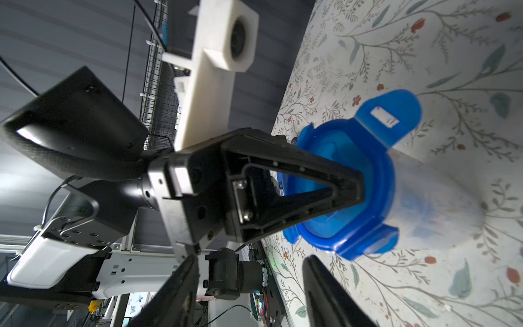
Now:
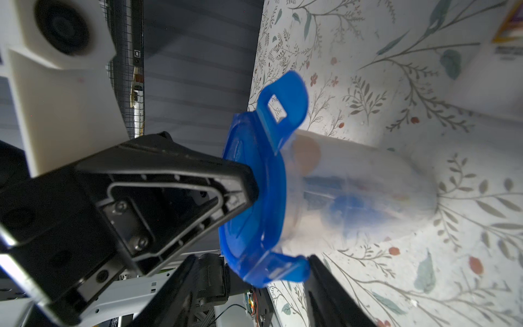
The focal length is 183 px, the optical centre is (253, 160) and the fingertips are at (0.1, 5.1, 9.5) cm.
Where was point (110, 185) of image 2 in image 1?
[246, 165]
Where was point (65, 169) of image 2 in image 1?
[214, 145]
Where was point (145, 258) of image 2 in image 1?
[250, 228]
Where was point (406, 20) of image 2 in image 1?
[459, 63]
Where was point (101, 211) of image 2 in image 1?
[230, 183]
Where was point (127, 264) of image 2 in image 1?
[229, 230]
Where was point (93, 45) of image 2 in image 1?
[243, 54]
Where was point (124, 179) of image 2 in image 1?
[258, 162]
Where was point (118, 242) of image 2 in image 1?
[233, 210]
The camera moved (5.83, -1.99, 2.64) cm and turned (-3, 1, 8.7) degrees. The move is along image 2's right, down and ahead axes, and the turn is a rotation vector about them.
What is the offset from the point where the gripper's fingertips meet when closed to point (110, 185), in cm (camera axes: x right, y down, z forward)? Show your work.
Match in image 1: (246, 165)
Lens distortion: small
With the camera's turn undone = (246, 165) rotated by (3, -1, -8.7) degrees = (243, 157)
Disparity in x = 243 − 110 = 133 px
Pixels from centre = 243 − 253 = -10 px
Depth = (focal length × move right − pixels from centre × move ahead) / disparity = (183 × 5.83 − (-10) × 2.64) / 133 = (1066.89 − (-26.4)) / 133 = 1093.29 / 133 = 8.2 cm
Right of the camera = (x − centre x) × depth / focal length = (110 − 253) × 8.2 / 183 = -6.4 cm
Down from the camera = (y − centre y) × depth / focal length = (185 − 160) × 8.2 / 183 = 1.1 cm
Offset = (right, down, depth) − fingertips = (-6.4, 1.1, 8.2) − (0.1, 5.1, 9.5) = (-6.5, -4.0, -1.3) cm
Is that point where the fingertips would close? no
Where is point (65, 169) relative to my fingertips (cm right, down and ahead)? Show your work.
Match in image 1: (214, 145)
Lens distortion: small
With the camera's turn undone = (214, 145) rotated by (3, -1, -8.7) degrees = (208, 142)
Disparity in x = 208 − 65 = 143 px
Pixels from centre = 208 − 253 = -45 px
Depth = (focal length × move right − pixels from centre × move ahead) / disparity = (183 × 5.83 − (-45) × 2.64) / 143 = (1066.89 − (-118.8)) / 143 = 1185.69 / 143 = 8.3 cm
Right of the camera = (x − centre x) × depth / focal length = (65 − 253) × 8.3 / 183 = -8.5 cm
Down from the camera = (y − centre y) × depth / focal length = (169 − 160) × 8.3 / 183 = 0.4 cm
Offset = (right, down, depth) − fingertips = (-8.5, 0.4, 8.3) − (0.1, 5.1, 9.5) = (-8.6, -4.7, -1.2) cm
Is that point where the fingertips would close? no
